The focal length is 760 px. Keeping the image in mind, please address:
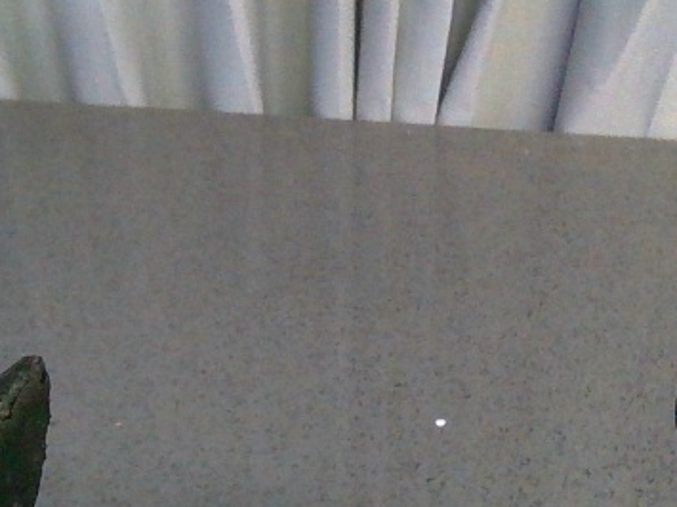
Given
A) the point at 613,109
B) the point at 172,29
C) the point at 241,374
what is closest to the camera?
the point at 241,374

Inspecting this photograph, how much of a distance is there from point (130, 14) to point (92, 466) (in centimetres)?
45.2

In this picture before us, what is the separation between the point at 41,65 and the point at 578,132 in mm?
517

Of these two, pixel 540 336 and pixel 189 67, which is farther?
pixel 189 67

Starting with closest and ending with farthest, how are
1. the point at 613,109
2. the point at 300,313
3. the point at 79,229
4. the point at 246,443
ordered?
the point at 246,443 < the point at 300,313 < the point at 79,229 < the point at 613,109

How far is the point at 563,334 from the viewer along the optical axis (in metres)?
0.46

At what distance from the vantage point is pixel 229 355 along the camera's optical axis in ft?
1.48

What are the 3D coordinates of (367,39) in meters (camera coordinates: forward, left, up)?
(0.638, -0.024, 0.182)

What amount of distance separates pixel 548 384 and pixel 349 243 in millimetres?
176

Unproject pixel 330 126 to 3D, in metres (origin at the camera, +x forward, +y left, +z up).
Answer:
(0.696, 0.008, 0.117)

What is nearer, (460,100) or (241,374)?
(241,374)

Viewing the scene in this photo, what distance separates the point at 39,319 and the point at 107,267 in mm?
63

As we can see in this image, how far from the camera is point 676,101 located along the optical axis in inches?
24.72

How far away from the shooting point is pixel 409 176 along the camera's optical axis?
61.7 cm

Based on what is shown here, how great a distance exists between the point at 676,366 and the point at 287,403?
21.9cm

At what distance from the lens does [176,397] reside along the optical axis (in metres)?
0.42

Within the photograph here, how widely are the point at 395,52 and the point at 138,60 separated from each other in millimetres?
252

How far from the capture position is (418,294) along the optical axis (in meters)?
0.49

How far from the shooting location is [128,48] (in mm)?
702

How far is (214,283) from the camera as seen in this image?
19.93 inches

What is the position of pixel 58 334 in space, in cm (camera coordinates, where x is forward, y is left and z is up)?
(46.4, 17.4, -5.0)

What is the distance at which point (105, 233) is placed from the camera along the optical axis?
55.4 cm

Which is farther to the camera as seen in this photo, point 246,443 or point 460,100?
point 460,100
